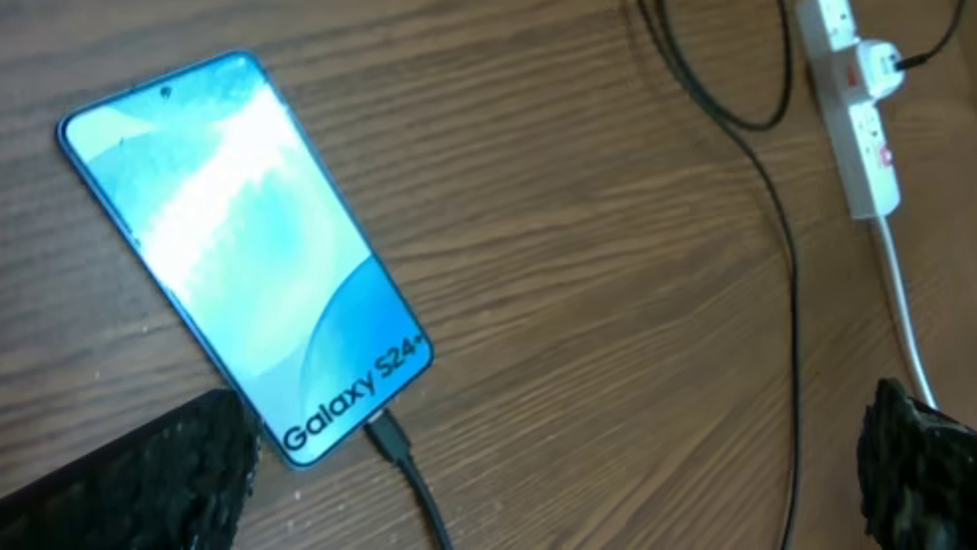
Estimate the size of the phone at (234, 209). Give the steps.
True size ≈ 15.8 cm
Endpoints: (144, 83), (377, 410)
Size in pixels = √((377 - 144)² + (410 - 83)²) = 402 px
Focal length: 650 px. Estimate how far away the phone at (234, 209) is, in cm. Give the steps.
Distance = focal length · true size / size in pixels = 650 · 15.8 / 402 = 25.5 cm
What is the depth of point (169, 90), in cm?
24.4
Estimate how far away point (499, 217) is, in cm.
34.0
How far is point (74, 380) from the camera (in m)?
0.219
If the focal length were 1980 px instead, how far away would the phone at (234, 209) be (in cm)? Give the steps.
Distance = focal length · true size / size in pixels = 1980 · 15.8 / 402 = 77.8 cm
